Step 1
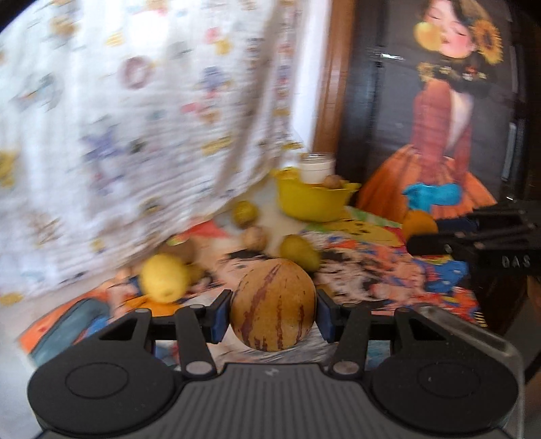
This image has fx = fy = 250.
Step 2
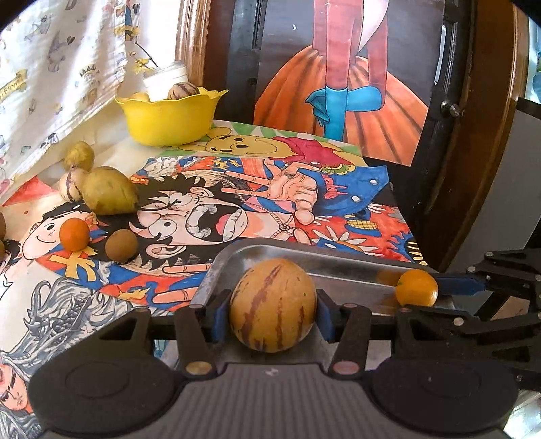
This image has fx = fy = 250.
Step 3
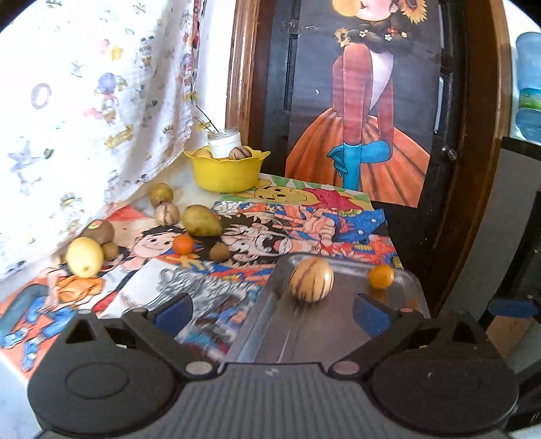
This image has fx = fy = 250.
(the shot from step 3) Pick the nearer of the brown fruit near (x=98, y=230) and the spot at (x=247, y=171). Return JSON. {"answer": "brown fruit near (x=98, y=230)"}
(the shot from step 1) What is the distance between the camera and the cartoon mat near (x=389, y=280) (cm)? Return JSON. {"answer_cm": 39.3}
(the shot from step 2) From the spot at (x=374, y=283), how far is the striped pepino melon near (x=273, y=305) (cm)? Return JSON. {"answer_cm": 11.4}
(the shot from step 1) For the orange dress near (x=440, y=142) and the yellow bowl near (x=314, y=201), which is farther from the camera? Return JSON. {"answer": "orange dress"}
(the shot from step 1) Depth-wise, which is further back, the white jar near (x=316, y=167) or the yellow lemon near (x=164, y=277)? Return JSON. {"answer": "white jar"}
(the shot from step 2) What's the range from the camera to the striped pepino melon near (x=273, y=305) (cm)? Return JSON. {"answer_cm": 11.7}
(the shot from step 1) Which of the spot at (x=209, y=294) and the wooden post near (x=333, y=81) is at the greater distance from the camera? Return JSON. {"answer": "wooden post near (x=333, y=81)"}
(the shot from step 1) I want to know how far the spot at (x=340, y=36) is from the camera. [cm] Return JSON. {"answer_cm": 54.6}
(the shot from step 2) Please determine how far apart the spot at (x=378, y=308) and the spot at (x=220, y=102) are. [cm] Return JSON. {"answer_cm": 78.0}
